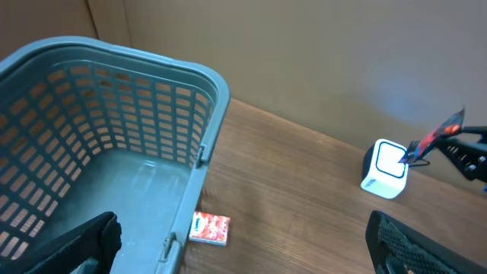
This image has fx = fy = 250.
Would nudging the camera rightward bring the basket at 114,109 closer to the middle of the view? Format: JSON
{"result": "no"}
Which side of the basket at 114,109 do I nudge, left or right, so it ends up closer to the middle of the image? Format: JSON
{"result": "left"}
